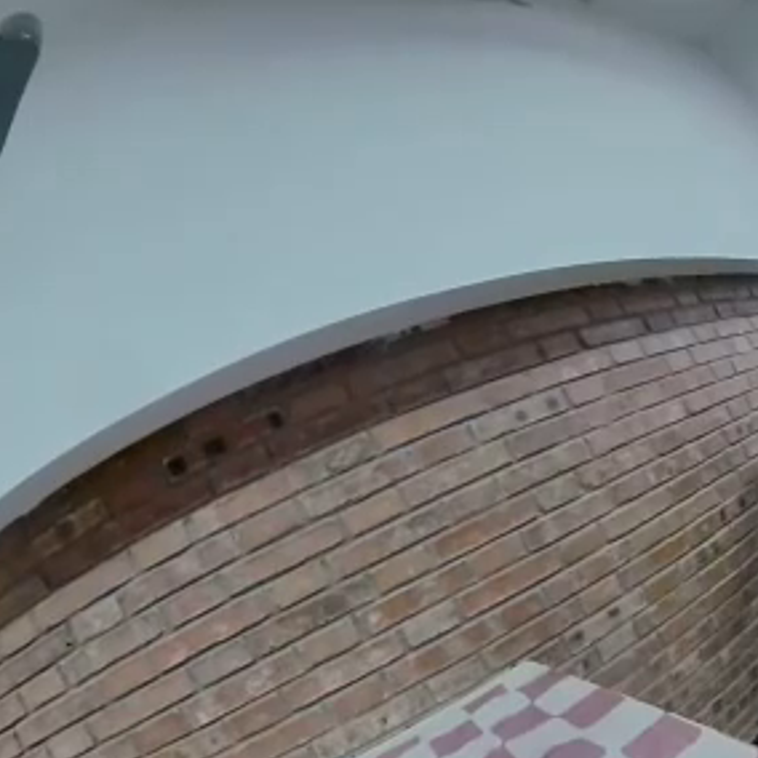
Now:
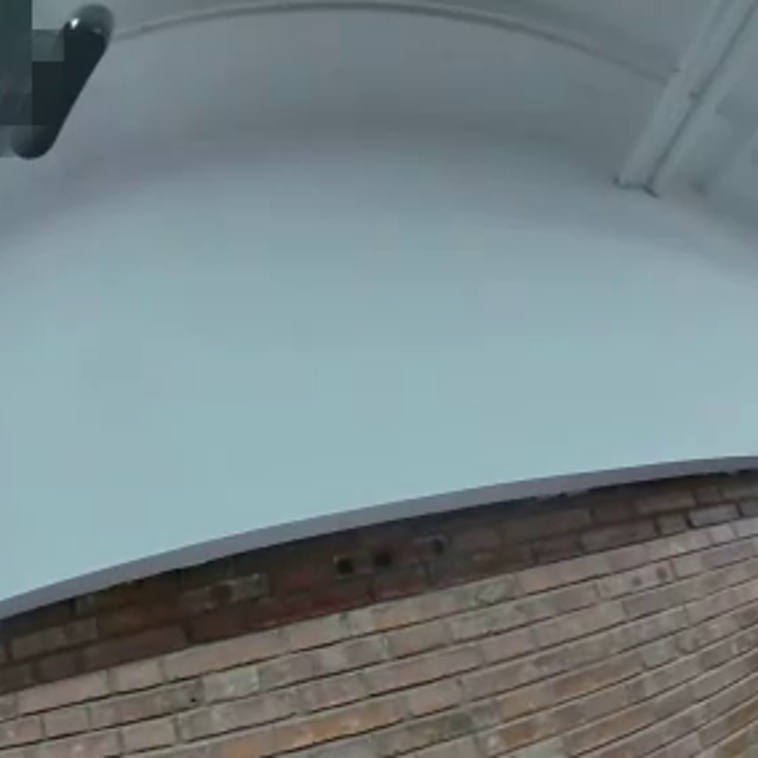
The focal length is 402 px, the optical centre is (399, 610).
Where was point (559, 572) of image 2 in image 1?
[422, 419]
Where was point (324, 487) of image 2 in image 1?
[117, 388]
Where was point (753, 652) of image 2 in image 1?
[677, 481]
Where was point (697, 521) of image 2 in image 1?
[593, 340]
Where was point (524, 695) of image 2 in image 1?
[401, 562]
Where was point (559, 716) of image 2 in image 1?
[445, 578]
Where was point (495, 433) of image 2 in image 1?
[303, 275]
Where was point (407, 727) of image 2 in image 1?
[277, 621]
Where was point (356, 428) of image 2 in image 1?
[143, 314]
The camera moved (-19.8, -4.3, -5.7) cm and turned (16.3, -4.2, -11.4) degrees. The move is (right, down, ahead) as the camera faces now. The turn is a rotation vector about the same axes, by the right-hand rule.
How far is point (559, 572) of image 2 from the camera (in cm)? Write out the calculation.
In image 1: (422, 419)
Lens distortion: too large to triangulate
Depth by eye ≈ 83.7 cm
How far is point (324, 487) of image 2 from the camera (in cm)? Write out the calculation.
In image 1: (117, 388)
Lens distortion: too large to triangulate
Depth by eye ≈ 65.7 cm
